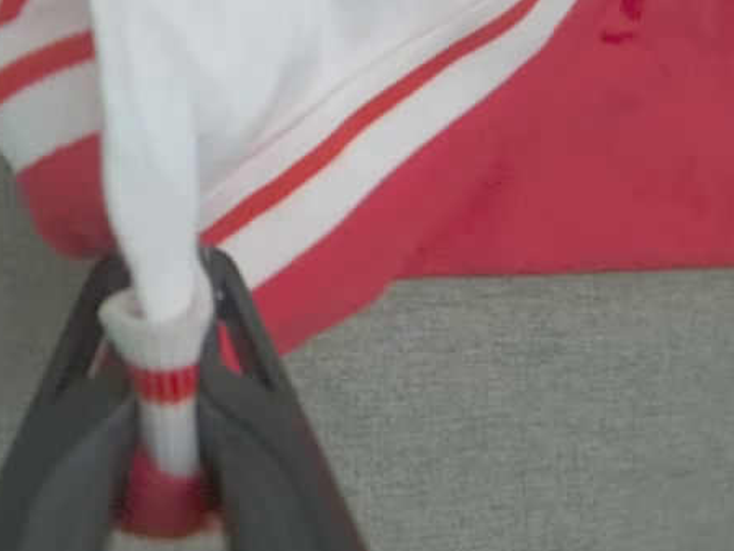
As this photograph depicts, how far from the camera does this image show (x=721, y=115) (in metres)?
0.232

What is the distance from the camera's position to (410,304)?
185 millimetres

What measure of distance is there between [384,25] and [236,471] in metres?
0.092

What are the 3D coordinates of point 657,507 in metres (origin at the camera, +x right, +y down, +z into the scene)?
(0.068, 0.056, 0.225)

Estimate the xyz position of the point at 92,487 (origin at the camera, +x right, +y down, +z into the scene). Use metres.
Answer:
(-0.024, 0.019, 0.068)

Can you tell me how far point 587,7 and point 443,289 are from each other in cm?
7.1

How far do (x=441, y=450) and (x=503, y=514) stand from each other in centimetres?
2.3

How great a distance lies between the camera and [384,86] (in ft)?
0.460

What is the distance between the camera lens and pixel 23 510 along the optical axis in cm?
6.2

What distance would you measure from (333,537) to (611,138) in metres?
0.162

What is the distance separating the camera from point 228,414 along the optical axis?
77 mm

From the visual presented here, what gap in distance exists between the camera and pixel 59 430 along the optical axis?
0.071m

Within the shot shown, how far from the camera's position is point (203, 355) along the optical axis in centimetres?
8.2

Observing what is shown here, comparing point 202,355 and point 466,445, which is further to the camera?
point 466,445

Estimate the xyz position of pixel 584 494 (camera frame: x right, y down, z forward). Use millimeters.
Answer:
(49, 51, 212)

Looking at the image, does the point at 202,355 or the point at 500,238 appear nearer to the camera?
the point at 202,355

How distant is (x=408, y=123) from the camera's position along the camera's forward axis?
143mm

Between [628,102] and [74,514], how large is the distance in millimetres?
181

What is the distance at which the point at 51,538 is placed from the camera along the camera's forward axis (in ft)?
0.202
